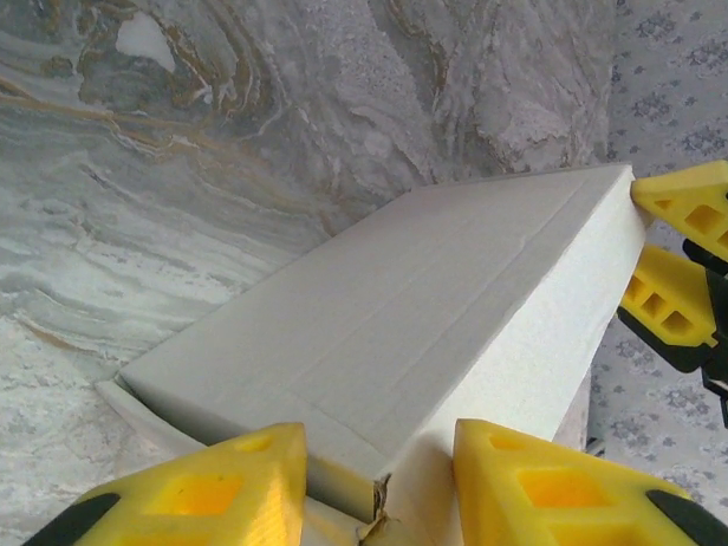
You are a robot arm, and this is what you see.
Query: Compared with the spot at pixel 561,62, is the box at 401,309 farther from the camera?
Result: No.
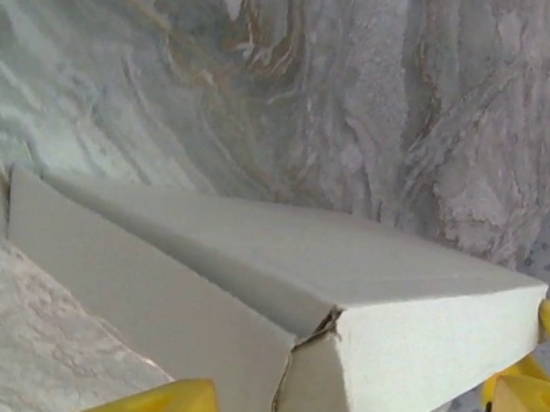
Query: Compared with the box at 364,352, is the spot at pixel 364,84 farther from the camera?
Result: Yes.
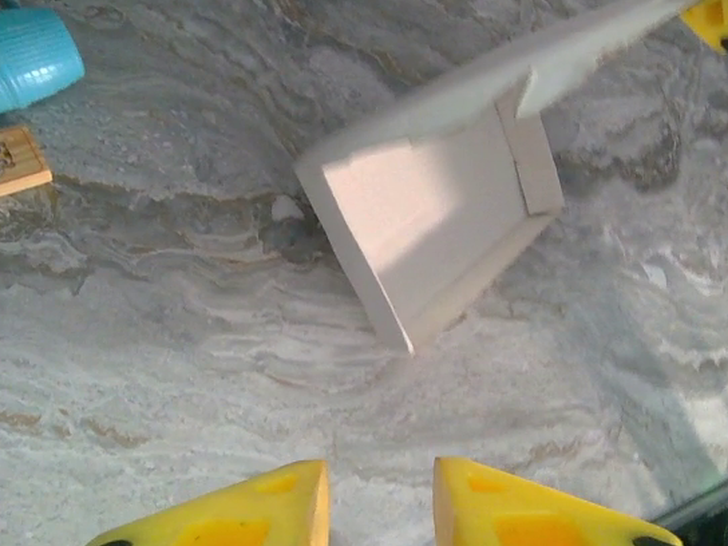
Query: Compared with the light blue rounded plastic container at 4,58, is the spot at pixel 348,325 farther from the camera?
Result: Yes.
